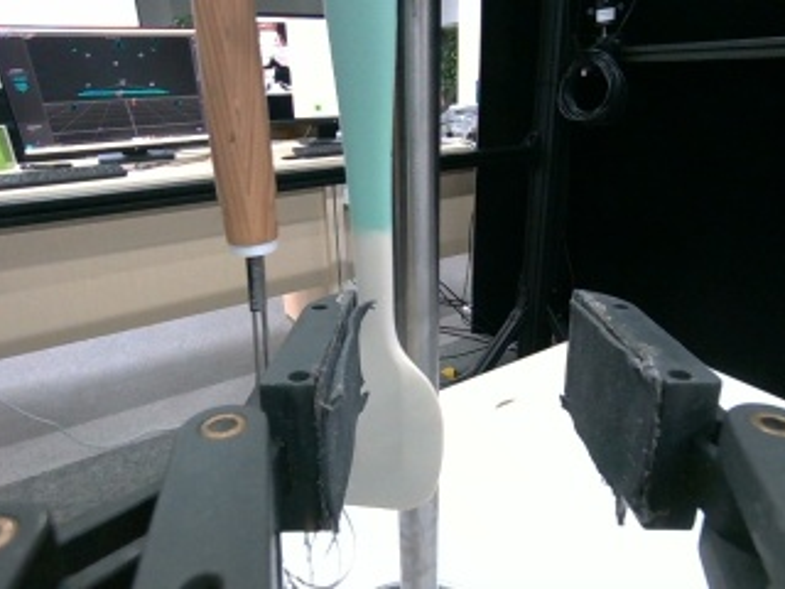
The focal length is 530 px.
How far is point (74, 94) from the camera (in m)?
1.43
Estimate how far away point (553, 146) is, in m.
1.38
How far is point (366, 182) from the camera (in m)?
0.14
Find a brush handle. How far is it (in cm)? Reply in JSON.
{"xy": [222, 74], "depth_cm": 15.1}
